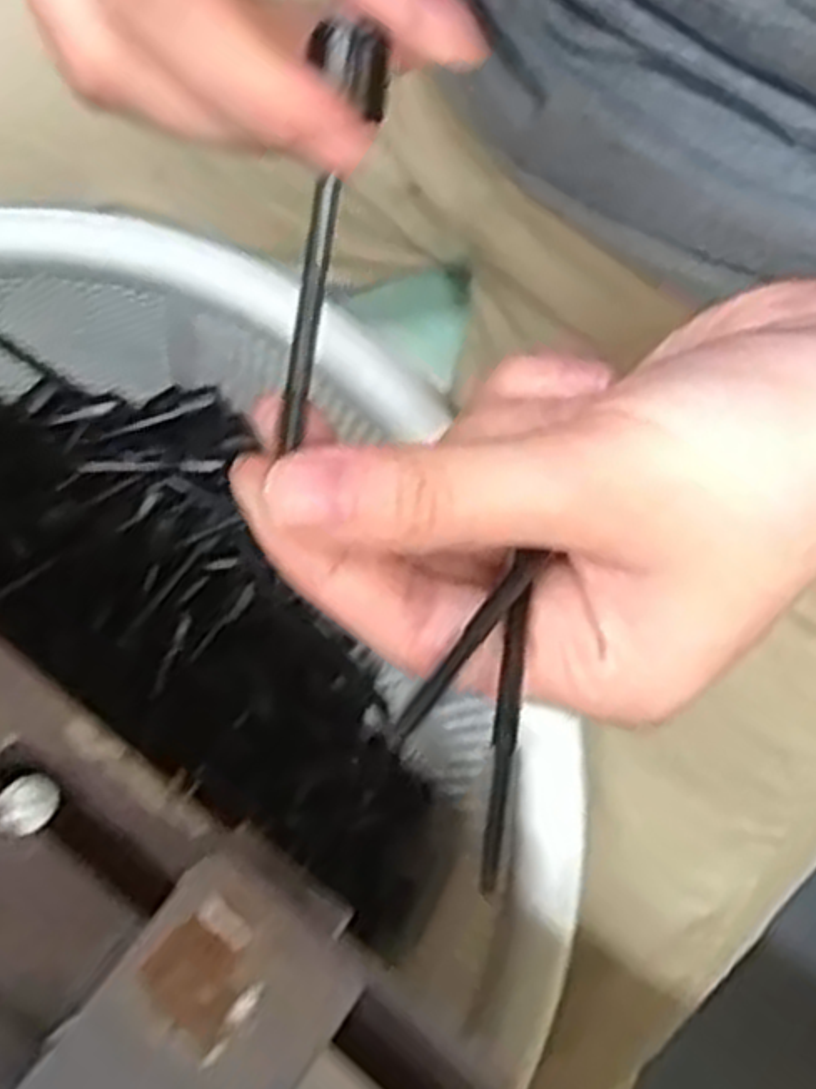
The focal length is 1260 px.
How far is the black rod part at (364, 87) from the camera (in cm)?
21.8
